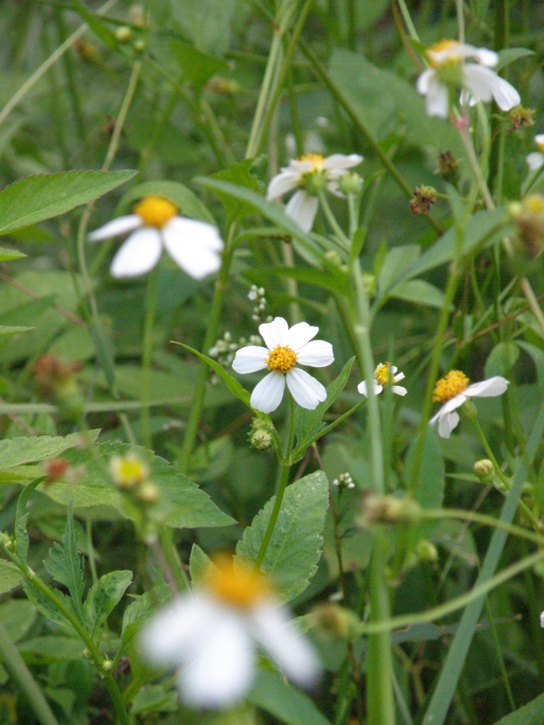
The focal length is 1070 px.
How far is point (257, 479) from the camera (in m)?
0.41
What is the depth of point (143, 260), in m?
0.20
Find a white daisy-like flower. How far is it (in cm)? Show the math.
Position in the image: (227, 637)
Edge pixels: (140, 641), (303, 637)
Apparent size = √((303 − 140)² + (641 − 637)²) = 163 px
Actual size ≈ 2.7 cm
Depth = focal length × actual size / apparent size = 1070 × 2.7 / 163 = 17.7 cm
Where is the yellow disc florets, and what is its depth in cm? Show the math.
Position in the image: (236, 584)
Edge pixels: (208, 573), (267, 596)
Apparent size = √((267 − 208)² + (596 − 573)²) = 63 px
Actual size ≈ 1.1 cm
Depth = focal length × actual size / apparent size = 1070 × 1.1 / 63 = 18.7 cm
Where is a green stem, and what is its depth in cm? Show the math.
Position in the image: (206, 348)
Edge pixels: (182, 471), (233, 225)
Apparent size = √((233 − 182)² + (471 − 225)²) = 251 px
Actual size ≈ 7.9 cm
Depth = focal length × actual size / apparent size = 1070 × 7.9 / 251 = 33.7 cm
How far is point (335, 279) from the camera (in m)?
0.21
